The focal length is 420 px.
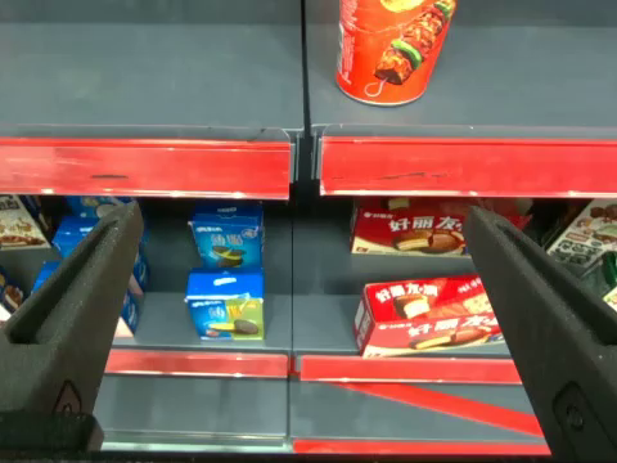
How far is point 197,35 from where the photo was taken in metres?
0.37

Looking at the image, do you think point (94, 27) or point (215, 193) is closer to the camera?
point (215, 193)

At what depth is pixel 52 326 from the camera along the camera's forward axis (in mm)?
77

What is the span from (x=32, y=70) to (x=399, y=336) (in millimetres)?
482

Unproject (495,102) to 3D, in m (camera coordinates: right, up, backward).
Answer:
(0.128, 0.089, -0.300)

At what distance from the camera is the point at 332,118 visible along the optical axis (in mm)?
280

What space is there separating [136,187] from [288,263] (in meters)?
0.40

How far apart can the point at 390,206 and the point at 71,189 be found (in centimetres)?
43.9

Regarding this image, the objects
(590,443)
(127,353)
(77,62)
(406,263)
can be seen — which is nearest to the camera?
(590,443)

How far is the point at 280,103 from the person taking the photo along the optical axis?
0.992 ft

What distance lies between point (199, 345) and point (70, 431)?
531 mm

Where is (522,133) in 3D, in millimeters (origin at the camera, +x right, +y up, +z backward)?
(139, 64, -286)

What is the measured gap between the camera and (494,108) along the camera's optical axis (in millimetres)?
295

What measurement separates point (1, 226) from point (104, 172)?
455 millimetres

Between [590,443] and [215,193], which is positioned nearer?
[590,443]

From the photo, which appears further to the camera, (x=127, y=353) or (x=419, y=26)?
(x=127, y=353)

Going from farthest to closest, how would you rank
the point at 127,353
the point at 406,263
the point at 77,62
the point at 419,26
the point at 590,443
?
the point at 406,263
the point at 127,353
the point at 77,62
the point at 419,26
the point at 590,443

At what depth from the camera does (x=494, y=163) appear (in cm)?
29.1

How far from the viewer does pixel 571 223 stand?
24.52 inches

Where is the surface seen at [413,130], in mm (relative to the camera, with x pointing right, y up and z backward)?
(67, 66, -282)

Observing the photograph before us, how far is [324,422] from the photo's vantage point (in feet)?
2.88

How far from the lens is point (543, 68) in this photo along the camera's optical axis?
0.33 m

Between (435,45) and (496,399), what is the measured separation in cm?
86.7
